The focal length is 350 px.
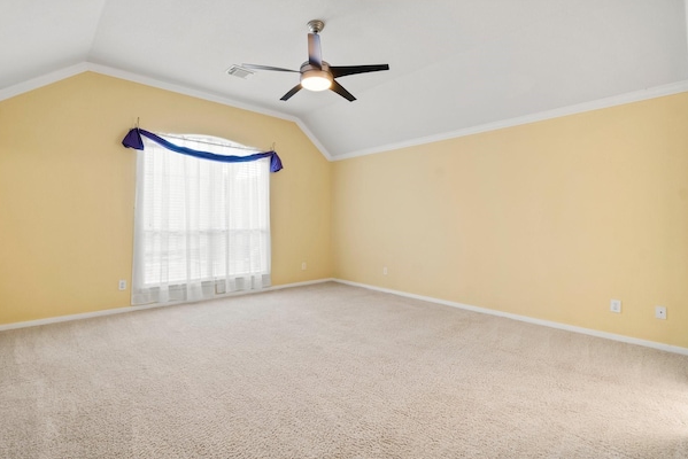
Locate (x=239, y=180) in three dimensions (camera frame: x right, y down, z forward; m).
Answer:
(-1.55, -0.73, 5.13)

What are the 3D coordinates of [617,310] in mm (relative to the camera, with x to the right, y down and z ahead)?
(2647, 782, 3445)

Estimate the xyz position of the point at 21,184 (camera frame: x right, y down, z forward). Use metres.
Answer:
(-3.32, -0.47, 3.51)

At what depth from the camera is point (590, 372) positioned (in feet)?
8.89

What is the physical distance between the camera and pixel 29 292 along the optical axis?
3.58 m

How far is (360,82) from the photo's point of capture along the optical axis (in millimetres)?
4310

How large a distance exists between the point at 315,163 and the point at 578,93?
12.8ft

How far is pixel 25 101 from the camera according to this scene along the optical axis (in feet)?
11.5

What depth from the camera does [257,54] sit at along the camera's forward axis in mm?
3546

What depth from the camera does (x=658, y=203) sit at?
3.21 meters

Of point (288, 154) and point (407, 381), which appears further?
point (288, 154)

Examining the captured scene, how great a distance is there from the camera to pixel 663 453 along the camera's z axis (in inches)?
69.3

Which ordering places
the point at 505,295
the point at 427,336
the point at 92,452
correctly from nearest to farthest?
the point at 92,452
the point at 427,336
the point at 505,295

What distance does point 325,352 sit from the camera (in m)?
3.04

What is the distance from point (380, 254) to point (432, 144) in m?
1.87

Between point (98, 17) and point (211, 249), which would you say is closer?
point (98, 17)

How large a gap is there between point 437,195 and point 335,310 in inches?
82.6

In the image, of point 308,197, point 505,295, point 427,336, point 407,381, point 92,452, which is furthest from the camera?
point 308,197

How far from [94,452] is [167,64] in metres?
3.75

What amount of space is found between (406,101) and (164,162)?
10.5ft

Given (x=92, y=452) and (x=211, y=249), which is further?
(x=211, y=249)

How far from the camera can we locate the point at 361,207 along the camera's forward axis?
5905 mm

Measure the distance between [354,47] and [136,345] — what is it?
3.47m
